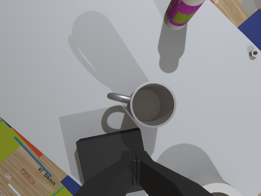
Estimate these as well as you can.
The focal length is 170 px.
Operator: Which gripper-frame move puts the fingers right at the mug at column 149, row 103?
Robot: Right: 3.7 cm, up: 6.0 cm, forward: 15.8 cm.
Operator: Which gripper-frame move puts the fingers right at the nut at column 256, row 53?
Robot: Right: 23.7 cm, up: 15.4 cm, forward: 16.4 cm.
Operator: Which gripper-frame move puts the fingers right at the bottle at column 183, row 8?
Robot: Right: 7.7 cm, up: 19.8 cm, forward: 9.6 cm.
